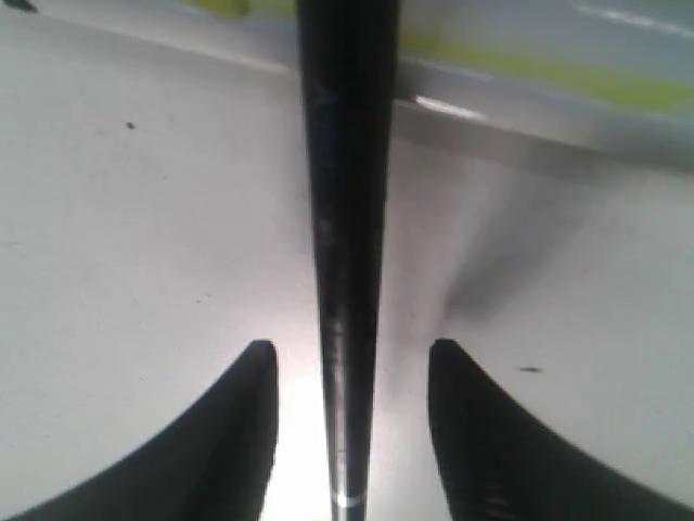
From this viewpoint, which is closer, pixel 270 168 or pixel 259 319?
pixel 270 168

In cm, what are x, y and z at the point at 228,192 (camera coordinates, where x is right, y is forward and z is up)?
(-2.4, 10.8, 0.9)

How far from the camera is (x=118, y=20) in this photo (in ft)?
0.289

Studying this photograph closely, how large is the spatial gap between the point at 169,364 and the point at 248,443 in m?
0.079

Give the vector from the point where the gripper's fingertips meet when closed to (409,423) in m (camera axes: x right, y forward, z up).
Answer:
(0.016, 0.030, -0.020)

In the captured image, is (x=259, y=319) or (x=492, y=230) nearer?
(x=492, y=230)

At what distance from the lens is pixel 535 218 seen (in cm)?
9.3

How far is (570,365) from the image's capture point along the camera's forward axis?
116 mm

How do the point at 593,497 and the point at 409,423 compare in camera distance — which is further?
the point at 409,423

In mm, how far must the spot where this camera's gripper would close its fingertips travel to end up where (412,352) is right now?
17

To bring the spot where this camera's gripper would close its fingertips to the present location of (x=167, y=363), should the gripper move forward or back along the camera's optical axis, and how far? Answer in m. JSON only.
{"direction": "forward", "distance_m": 0.041}

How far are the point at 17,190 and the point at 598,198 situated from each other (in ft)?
0.402

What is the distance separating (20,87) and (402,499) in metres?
0.163

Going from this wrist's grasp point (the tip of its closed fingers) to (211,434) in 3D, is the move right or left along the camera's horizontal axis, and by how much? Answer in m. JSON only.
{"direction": "left", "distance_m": 0.021}

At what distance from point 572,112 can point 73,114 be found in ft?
0.295

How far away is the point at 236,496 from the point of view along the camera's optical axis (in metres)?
0.083

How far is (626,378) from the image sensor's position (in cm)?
11.4

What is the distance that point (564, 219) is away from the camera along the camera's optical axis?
0.302 ft

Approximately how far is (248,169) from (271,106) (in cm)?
1.5

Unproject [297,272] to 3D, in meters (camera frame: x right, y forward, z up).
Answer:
(-0.011, 0.119, -0.008)

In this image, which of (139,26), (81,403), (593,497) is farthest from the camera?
(81,403)

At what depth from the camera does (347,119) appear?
0.208 ft

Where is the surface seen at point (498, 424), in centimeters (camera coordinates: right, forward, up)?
(2.3, 8.1, -2.8)

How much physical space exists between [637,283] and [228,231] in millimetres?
81

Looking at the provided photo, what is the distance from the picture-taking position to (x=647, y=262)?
3.68 inches

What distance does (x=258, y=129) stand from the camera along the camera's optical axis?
0.315ft

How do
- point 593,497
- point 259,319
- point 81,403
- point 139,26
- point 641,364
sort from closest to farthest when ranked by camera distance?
point 593,497
point 139,26
point 641,364
point 259,319
point 81,403
